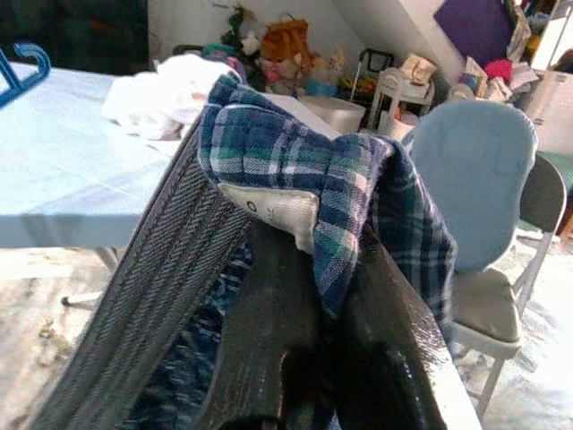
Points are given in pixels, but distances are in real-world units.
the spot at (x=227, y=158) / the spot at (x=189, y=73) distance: 0.478 metres.
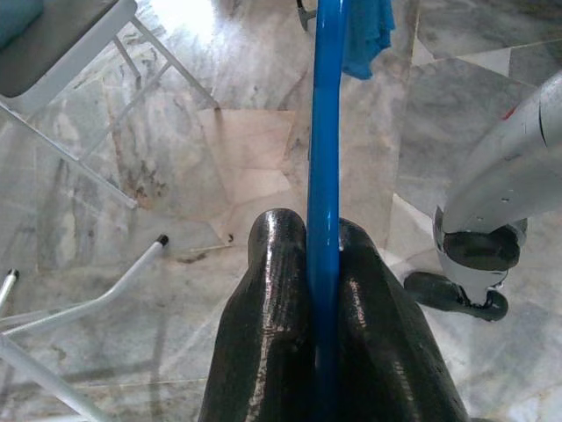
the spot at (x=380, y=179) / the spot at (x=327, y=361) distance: 0.843 metres.
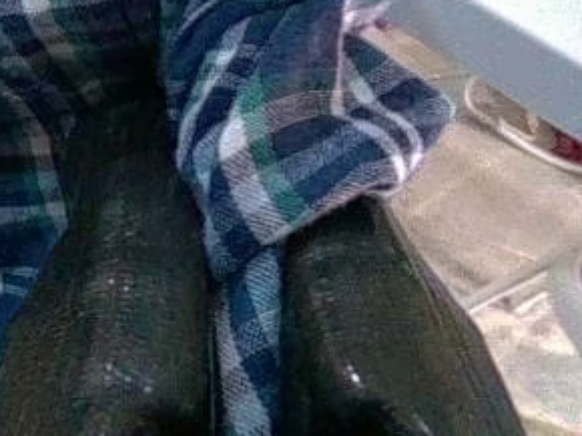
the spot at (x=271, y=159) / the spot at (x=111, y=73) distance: 0.026 metres.
